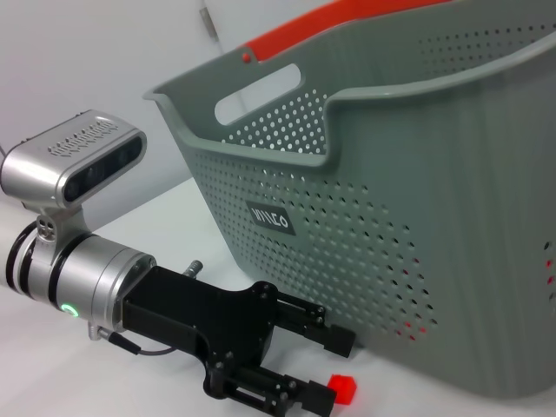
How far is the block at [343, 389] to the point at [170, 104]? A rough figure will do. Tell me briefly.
Around 25 centimeters, point to point.
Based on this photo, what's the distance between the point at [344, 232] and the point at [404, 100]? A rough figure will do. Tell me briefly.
Estimated: 11 centimeters.
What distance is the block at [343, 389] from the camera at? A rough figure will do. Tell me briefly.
35 centimeters or so.
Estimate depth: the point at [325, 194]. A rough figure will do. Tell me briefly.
Approximately 29 centimeters.
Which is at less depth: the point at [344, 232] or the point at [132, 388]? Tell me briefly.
The point at [344, 232], it seems.
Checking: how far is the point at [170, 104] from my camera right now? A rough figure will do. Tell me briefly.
Somewhere near 41 centimeters.
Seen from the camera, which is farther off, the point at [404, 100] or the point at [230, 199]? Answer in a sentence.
The point at [230, 199] lies farther out.
